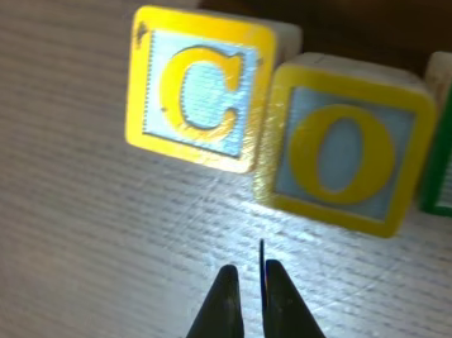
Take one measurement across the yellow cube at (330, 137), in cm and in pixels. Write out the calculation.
Actual span ≈ 2.9 cm
Opposite edges: (266, 122), (424, 161)
Span in pixels = √((424 − 266)² + (161 − 122)²) = 163 px
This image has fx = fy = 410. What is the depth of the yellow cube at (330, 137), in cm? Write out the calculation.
Distance = focal length × actual span / span in pixels = 410 × 2.9 / 163 = 7.3 cm
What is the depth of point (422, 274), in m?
0.11
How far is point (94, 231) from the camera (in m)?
0.14
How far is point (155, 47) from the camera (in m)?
0.08
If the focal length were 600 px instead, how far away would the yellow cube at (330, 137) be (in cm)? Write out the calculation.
Distance = focal length × actual span / span in pixels = 600 × 2.9 / 163 = 10.7 cm
